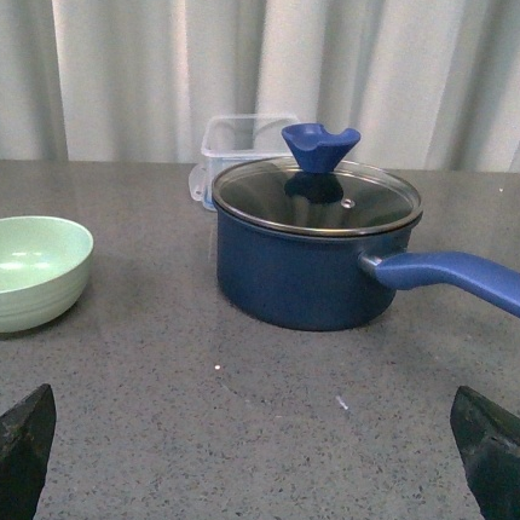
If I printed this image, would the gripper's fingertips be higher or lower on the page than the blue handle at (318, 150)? Lower
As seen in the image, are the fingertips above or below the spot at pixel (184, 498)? Above
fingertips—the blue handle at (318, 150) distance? Approx. 30.5 centimeters
